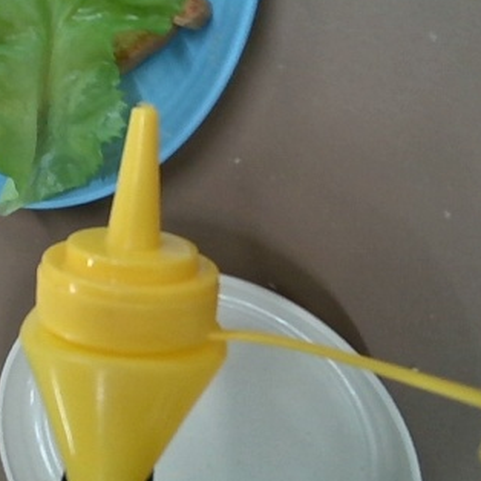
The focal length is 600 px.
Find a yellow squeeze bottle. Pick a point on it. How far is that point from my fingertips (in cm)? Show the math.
Where the fingertips would meet: pixel (117, 465), depth ≈ 16.4 cm
Yellow squeeze bottle: pixel (124, 357), depth ≈ 11.7 cm
Ahead = object depth − fingertip depth = 11.7 − 16.4 = -4.7 cm
Right of the fingertips ≈ 0.4 cm
Down from the fingertips ≈ -3.8 cm
Total distance = √(ahead² + right² + down²) = √((-4.7)² + 0.4² + (-3.8)²) = 6.1 cm
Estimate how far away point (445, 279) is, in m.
0.230
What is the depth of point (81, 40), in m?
0.230
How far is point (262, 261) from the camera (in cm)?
25.5
